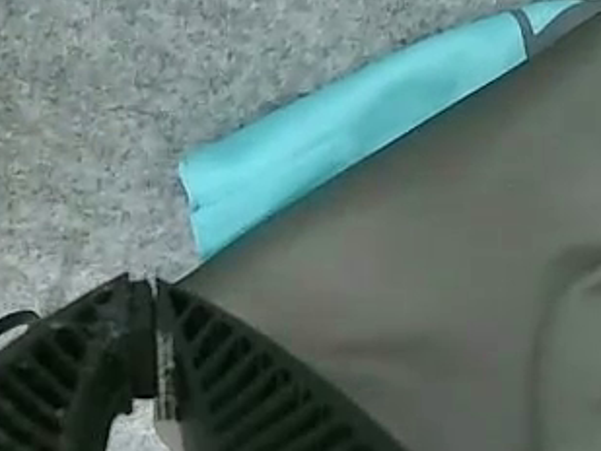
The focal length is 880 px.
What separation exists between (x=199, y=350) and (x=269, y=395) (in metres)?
0.014

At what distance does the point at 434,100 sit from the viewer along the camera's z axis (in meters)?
0.235

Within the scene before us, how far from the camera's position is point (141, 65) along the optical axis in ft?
0.714

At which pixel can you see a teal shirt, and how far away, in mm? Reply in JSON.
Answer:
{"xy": [378, 127], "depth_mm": 234}

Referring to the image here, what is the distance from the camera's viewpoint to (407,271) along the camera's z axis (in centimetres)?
24.2

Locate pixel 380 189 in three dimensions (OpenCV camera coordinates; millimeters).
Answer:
(21, -9, 233)

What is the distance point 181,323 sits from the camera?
0.401 feet

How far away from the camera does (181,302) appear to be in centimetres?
13.0

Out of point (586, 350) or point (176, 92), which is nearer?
point (176, 92)

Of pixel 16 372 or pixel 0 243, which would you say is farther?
pixel 0 243

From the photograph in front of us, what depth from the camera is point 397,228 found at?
0.777 ft

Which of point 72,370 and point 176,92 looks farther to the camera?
point 176,92

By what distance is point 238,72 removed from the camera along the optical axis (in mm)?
225

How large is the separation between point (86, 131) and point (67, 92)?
11 mm

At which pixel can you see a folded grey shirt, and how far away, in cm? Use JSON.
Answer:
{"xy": [514, 333], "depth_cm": 25.8}

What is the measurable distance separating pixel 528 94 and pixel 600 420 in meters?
0.101

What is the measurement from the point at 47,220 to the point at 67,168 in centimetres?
1.6

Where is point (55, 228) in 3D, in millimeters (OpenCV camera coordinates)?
(-65, 1, 229)

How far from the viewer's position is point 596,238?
253mm
